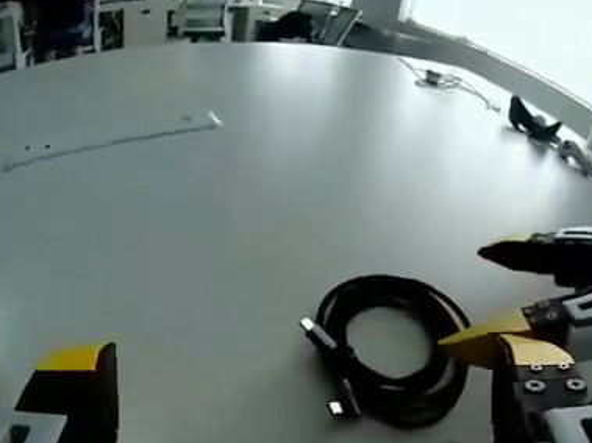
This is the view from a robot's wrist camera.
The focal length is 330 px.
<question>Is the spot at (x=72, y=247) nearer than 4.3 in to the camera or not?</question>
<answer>No</answer>
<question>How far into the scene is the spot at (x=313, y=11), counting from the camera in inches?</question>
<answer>89.7</answer>
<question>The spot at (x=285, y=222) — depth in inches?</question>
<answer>11.4</answer>
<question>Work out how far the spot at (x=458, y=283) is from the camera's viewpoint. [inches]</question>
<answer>10.4</answer>
